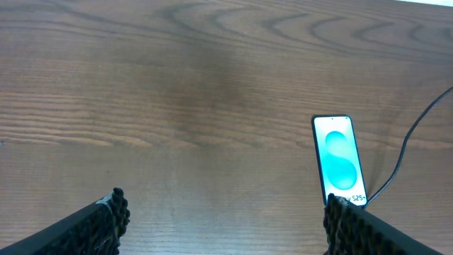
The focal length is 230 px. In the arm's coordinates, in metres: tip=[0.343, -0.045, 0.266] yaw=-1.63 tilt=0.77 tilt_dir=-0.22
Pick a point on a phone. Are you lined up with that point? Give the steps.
Phone: pixel (337, 151)
Where the gripper would land, going straight down: (200, 200)
Gap right in the image ≈ 0.234 m
Gap up in the image ≈ 0.082 m
Image right, in the arm's axes = (cos(yaw), sin(yaw)) = (cos(-1.63), sin(-1.63)) = (-0.059, -0.998)
Image up, in the arm's axes = (-sin(yaw), cos(yaw)) = (0.998, -0.059)
Move = gap right * image right + gap up * image up = 0.234 * (-0.059, -0.998) + 0.082 * (0.998, -0.059) = (0.068, -0.238) m
Target = tip + move = (0.343, -0.045) + (0.068, -0.238) = (0.411, -0.283) m
Distance to move = sqrt(0.068^2 + (-0.238)^2) = 0.248 m
Lined up (within 0.02 m)? 0.248 >= 0.02, so no
